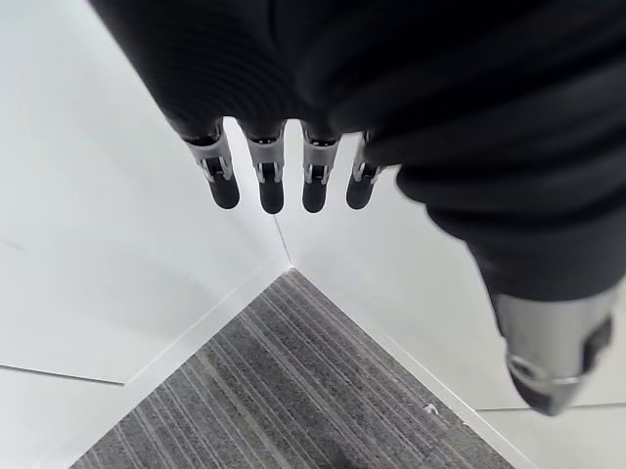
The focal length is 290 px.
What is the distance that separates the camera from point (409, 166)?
0.075 metres

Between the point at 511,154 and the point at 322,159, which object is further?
the point at 322,159

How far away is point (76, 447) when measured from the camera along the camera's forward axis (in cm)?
53.4

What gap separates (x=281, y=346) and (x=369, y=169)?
0.546m

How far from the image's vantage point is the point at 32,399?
1.226 ft

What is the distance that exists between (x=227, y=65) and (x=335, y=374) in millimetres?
588

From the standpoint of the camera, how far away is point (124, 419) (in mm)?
588

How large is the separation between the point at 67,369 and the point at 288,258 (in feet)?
1.254

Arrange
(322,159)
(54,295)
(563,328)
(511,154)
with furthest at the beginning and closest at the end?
(54,295) > (322,159) > (563,328) > (511,154)

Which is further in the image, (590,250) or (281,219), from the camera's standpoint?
(281,219)

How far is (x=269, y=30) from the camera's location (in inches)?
2.39

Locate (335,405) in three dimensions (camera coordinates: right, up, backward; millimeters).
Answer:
(28, -304, -549)

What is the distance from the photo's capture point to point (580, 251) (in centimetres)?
7.0

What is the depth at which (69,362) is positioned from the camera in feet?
1.240

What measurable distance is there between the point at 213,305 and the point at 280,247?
0.529 ft

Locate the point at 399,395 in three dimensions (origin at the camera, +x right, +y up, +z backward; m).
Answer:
(0.144, -0.282, -0.542)

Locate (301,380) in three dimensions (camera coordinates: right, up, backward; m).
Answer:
(-0.037, -0.271, -0.576)

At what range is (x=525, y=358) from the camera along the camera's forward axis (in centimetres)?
11.4

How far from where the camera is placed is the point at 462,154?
0.066 metres

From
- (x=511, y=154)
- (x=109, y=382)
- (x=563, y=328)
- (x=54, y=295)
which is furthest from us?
(x=109, y=382)

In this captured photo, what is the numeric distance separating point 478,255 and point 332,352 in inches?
21.60

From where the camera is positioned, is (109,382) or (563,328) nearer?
(563,328)

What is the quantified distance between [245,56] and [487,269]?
8.6cm
